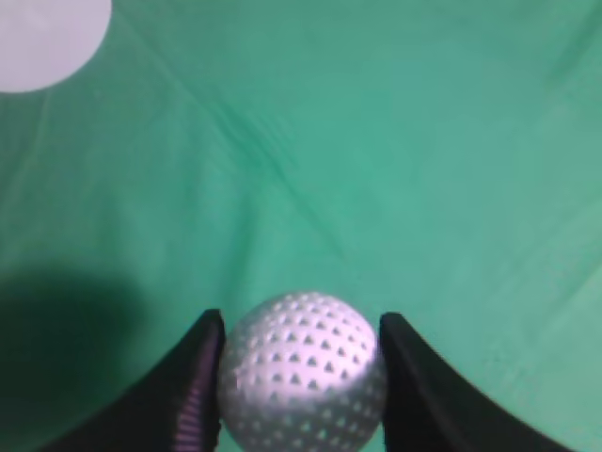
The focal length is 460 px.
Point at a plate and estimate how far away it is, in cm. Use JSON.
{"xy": [42, 38], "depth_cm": 33.1}
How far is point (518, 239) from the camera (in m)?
0.263
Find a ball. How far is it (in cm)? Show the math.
Location: (303, 370)
Opposite edges: (220, 371), (384, 371)
Size in the image = 384 - 220 = 164 px
Physical size ≈ 3.5 cm
Depth = focal length * physical size / size in the image = 460 * 3.5 / 164 = 9.8 cm
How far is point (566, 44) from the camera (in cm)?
30.4
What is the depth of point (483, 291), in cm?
25.6
